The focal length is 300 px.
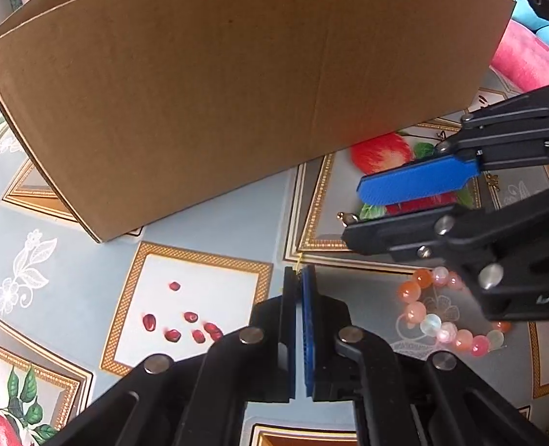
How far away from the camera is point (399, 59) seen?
0.407ft

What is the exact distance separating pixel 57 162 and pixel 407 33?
16.0cm

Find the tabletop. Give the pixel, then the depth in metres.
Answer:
(206,228), 0.145 metres

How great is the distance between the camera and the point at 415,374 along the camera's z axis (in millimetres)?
66

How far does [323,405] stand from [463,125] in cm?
13.3

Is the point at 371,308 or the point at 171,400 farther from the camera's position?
the point at 371,308

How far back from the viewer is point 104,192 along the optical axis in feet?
0.369

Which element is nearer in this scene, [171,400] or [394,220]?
[171,400]

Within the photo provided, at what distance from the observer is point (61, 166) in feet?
0.297

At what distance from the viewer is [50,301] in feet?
0.392

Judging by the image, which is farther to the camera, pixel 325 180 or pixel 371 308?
pixel 325 180

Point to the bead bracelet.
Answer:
[433, 323]

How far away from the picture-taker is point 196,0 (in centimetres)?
6.7

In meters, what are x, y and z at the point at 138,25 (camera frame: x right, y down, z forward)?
(-0.040, -0.056, 0.066)

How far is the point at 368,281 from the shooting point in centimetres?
13.0

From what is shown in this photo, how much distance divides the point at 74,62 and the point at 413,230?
0.127 metres

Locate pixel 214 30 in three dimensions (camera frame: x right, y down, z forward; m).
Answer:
(-0.020, -0.060, 0.079)

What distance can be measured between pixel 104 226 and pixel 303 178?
10.7 centimetres

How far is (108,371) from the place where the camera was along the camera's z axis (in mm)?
105
